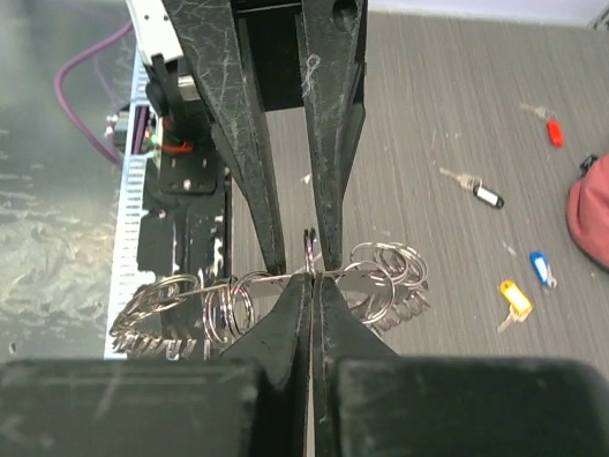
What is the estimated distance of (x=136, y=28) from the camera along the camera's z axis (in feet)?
1.509

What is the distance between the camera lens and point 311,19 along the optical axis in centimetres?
13.1

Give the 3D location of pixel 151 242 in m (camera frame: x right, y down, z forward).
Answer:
(-0.184, 0.017, 0.552)

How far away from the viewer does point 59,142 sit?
0.590m

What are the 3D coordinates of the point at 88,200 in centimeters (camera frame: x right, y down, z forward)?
(-26.6, -3.5, 56.4)

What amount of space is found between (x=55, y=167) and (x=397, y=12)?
58.3cm

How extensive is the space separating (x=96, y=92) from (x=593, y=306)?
732 mm

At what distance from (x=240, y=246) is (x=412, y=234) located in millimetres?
225

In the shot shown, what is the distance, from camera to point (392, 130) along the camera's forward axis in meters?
0.661

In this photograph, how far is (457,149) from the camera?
0.662 metres

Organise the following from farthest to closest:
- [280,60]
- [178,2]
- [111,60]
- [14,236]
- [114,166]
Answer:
[111,60], [114,166], [14,236], [280,60], [178,2]

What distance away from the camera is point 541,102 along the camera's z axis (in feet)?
2.358

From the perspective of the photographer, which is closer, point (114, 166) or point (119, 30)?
point (114, 166)

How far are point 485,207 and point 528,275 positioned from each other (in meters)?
0.109

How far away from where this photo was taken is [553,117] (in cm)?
70.9

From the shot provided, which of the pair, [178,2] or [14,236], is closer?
[178,2]

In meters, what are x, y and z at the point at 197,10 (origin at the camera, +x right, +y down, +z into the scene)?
(-0.030, -0.062, 0.129)

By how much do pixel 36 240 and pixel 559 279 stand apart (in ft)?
2.183

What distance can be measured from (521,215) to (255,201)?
0.584 meters

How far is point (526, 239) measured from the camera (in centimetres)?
61.6

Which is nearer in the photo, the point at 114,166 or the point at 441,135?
the point at 114,166

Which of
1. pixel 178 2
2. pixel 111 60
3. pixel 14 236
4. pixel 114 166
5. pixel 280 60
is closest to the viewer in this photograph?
pixel 178 2

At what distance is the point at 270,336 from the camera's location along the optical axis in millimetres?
92
